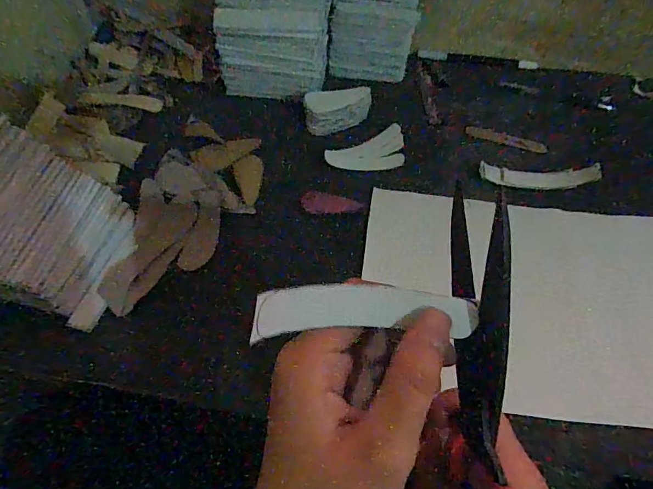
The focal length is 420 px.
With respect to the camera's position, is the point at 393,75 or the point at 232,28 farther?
the point at 393,75

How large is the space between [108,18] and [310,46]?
21.8 cm

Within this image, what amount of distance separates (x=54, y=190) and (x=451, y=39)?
45.5cm

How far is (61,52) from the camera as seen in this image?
1.414 feet

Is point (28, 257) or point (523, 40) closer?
point (28, 257)

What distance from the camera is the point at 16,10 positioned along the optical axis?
0.39 meters

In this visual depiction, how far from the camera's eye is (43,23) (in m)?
0.41

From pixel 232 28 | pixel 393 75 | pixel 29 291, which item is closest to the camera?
pixel 29 291

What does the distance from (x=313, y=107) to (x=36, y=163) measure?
25.3 cm

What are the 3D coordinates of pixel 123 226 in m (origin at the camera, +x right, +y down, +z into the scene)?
(-0.183, -0.016, 0.383)

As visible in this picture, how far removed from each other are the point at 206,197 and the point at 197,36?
0.23m

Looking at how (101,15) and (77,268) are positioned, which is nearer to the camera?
(77,268)

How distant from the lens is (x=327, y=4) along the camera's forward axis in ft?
1.49

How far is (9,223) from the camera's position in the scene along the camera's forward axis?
318 mm

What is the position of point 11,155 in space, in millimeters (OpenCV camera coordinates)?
(-240, -68, 324)

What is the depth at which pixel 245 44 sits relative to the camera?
45.6 centimetres

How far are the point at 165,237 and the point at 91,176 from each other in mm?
81

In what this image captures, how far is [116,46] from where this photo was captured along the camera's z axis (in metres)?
0.47

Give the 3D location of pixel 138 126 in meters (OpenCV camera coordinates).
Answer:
(-0.202, -0.127, 0.457)

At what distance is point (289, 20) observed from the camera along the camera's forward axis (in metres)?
0.46

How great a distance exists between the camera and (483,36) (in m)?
0.51

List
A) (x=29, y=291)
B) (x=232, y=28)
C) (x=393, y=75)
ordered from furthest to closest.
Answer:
(x=393, y=75) > (x=232, y=28) > (x=29, y=291)

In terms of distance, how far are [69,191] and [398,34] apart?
37.1cm
